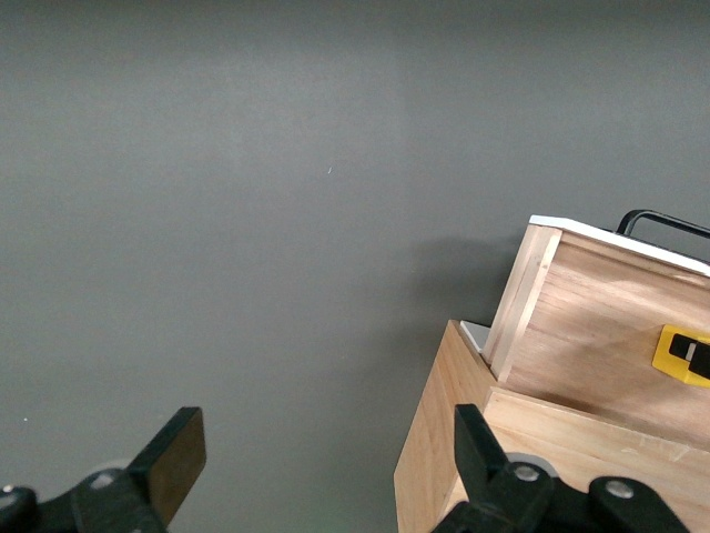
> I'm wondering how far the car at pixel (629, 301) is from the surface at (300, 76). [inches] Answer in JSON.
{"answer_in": null}
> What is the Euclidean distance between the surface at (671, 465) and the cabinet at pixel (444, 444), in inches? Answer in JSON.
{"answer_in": 8.2}
